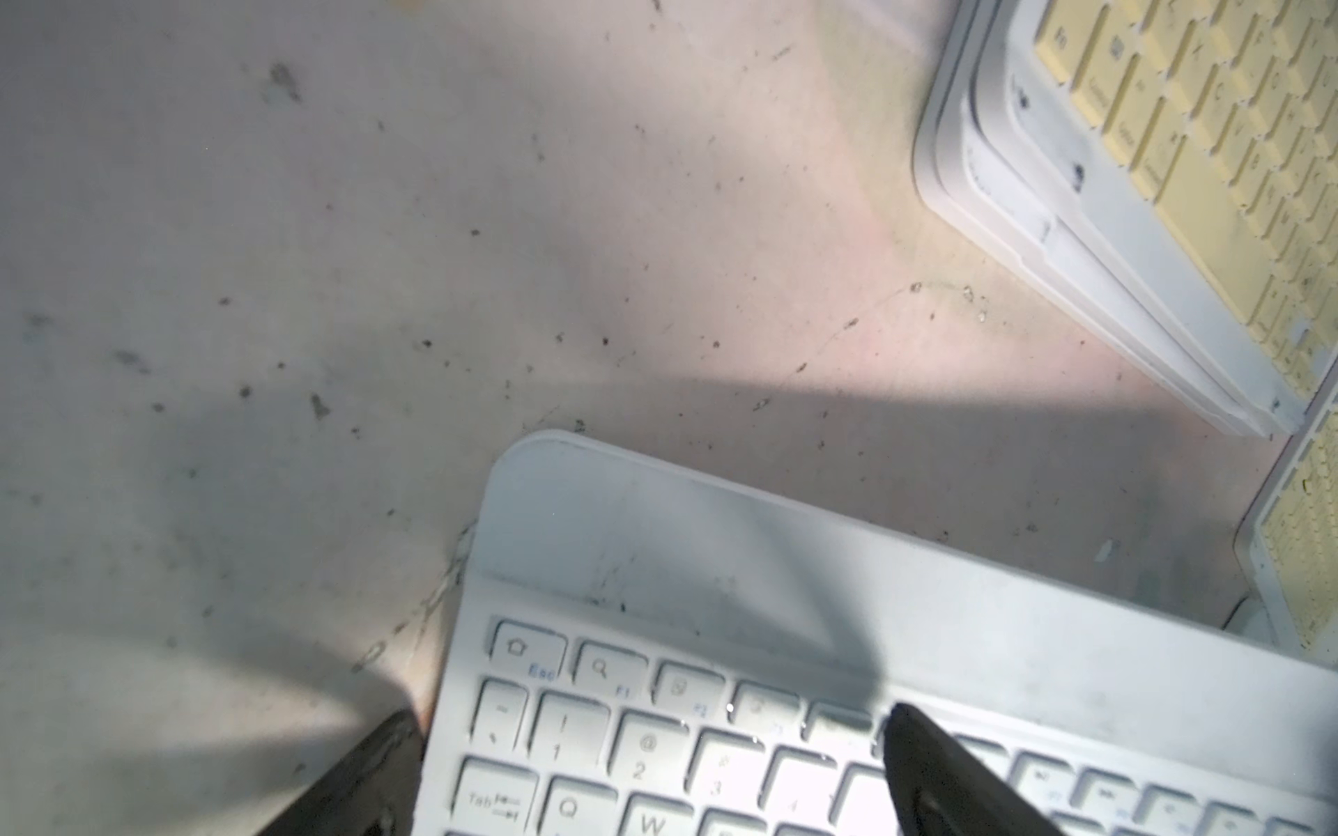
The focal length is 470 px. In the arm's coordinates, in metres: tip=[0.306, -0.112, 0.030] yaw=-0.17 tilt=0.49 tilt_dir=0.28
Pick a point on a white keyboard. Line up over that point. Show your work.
White keyboard: pixel (718, 733)
Spot straight below the gripper: (652, 705)
Gap right in the picture ≈ 0.013 m
Gap up in the picture ≈ -0.008 m
Picture right, in the arm's axes = (cos(yaw), sin(yaw)) = (cos(-0.17), sin(-0.17)) = (0.986, -0.169)
Picture up, in the arm's axes = (-sin(yaw), cos(yaw)) = (0.169, 0.986)
Move = gap right * picture right + gap up * picture up = 0.013 * (0.986, -0.169) + (-0.008) * (0.169, 0.986) = (0.011, -0.010) m
Goal = tip + move = (0.306, -0.112) + (0.011, -0.010) = (0.317, -0.122) m
Distance to move = sqrt(0.011^2 + (-0.010)^2) = 0.015 m
Lined up already (within 0.02 m)? 0.015 < 0.02, so yes
